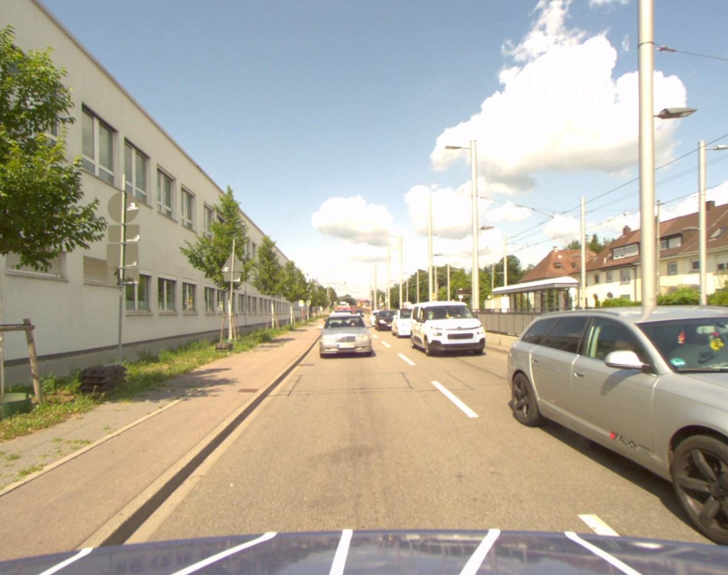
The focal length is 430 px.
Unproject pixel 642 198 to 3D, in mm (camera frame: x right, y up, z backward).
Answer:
(5296, 1684, -8636)

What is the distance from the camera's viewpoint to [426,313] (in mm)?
15321

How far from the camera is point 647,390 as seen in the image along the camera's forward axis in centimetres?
349

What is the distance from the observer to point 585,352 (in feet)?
15.7

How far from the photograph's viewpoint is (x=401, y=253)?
43.8 m

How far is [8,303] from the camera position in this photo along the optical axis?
34.4 ft

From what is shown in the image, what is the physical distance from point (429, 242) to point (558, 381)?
83.3ft

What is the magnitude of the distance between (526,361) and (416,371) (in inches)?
232

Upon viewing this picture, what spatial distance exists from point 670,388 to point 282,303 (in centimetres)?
5867

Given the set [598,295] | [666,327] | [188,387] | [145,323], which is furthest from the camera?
[598,295]

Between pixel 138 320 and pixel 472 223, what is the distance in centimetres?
1485

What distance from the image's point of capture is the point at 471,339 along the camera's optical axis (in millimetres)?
13398

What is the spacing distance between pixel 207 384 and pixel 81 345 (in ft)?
22.9

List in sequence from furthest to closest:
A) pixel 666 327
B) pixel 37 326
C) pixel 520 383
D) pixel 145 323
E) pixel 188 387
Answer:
pixel 145 323 → pixel 37 326 → pixel 188 387 → pixel 520 383 → pixel 666 327

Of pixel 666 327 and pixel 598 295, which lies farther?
pixel 598 295

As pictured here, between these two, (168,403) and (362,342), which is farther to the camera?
(362,342)

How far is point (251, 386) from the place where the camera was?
903cm

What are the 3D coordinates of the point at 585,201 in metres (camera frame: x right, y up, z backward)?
(14.86, 5.72, -30.38)

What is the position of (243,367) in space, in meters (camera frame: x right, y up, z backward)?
(-3.35, -2.23, -11.76)

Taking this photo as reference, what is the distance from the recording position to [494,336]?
16.3 meters

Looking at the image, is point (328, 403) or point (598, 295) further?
point (598, 295)

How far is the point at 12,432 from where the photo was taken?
5.19 m

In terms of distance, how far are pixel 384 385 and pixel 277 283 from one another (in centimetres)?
2104
